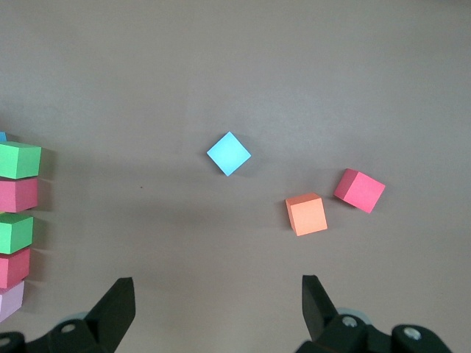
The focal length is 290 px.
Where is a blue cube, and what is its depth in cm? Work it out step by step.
Pixel: (229, 154)
Endpoints: (217, 141), (240, 166)
Span in pixels = √((240 - 217)² + (166 - 141)²) = 34 px
Actual span ≈ 6.2 cm
Depth = focal length × actual span / span in pixels = 290 × 6.2 / 34 = 52.9 cm
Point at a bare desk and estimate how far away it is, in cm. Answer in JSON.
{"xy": [235, 66], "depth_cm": 56.4}
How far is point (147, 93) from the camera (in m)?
0.569
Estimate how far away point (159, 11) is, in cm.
55.0
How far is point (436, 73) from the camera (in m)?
0.569
